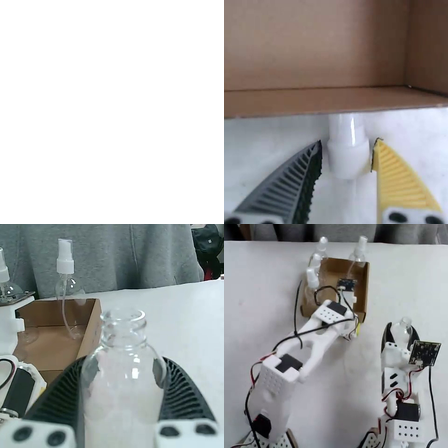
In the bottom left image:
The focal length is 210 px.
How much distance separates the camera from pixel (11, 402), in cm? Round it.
approx. 15cm
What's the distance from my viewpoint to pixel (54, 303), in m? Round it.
approx. 0.36m
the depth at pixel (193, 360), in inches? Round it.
approx. 11in
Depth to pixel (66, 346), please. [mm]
approx. 343mm
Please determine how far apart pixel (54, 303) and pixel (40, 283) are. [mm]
approx. 114mm
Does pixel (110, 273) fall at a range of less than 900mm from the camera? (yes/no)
yes
